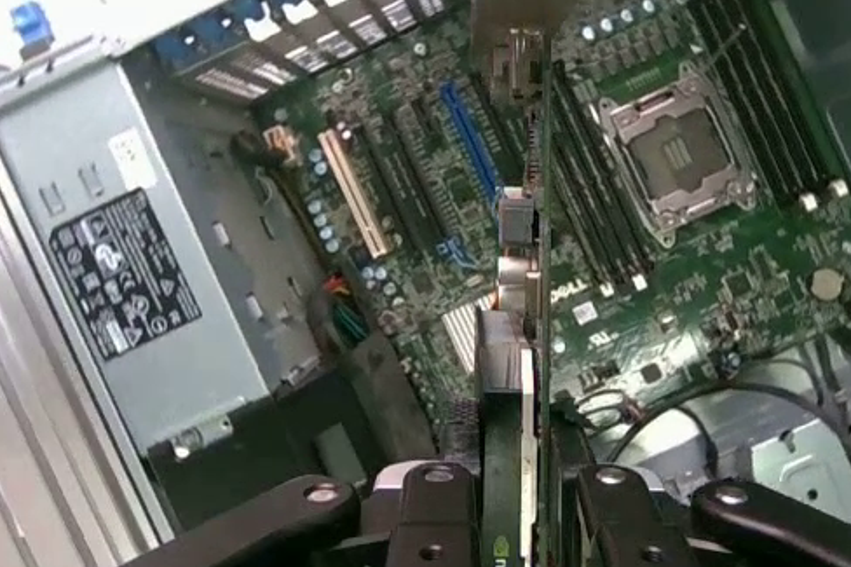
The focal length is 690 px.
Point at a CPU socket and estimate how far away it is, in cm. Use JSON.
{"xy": [677, 145], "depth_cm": 43.5}
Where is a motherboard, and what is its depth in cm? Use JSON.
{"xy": [712, 250], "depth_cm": 43.7}
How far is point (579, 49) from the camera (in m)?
0.439
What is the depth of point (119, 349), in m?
0.305
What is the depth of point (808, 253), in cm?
43.5
